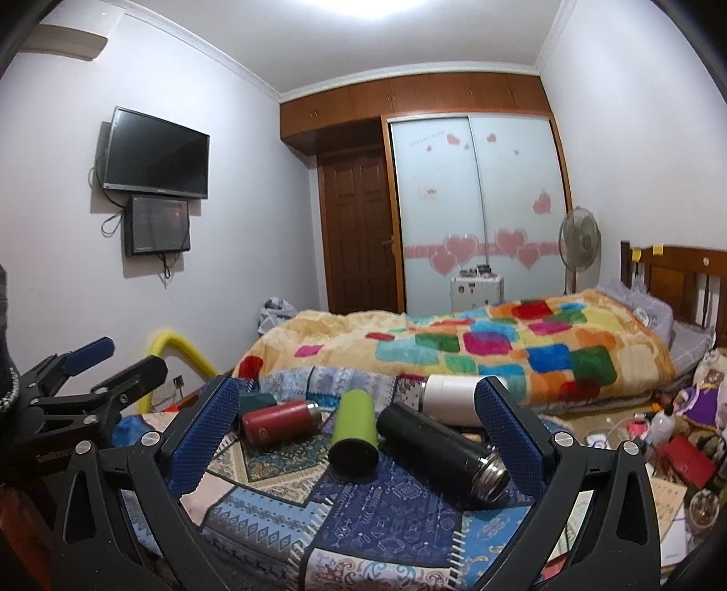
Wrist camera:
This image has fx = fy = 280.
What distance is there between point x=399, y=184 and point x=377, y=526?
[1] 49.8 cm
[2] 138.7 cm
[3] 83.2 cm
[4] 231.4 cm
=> 4
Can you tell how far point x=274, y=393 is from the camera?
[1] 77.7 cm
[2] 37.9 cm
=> 1
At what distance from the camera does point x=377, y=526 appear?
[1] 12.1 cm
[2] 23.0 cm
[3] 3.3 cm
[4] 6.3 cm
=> 2
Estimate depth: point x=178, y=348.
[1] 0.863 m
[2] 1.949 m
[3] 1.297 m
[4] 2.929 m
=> 3
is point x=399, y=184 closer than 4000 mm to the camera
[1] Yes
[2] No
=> 1
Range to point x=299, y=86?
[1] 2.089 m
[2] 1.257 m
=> 1
